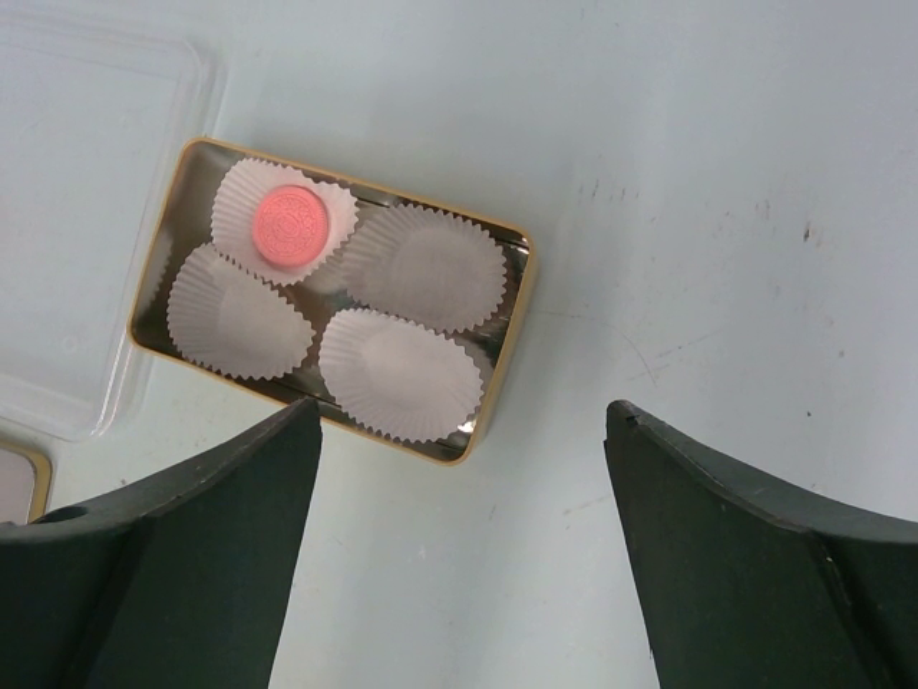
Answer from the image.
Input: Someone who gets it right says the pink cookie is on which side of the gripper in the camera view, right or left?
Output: left
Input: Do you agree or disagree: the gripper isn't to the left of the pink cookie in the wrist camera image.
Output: agree
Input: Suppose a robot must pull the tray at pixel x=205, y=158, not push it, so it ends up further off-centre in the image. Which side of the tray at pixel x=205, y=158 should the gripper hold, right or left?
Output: left
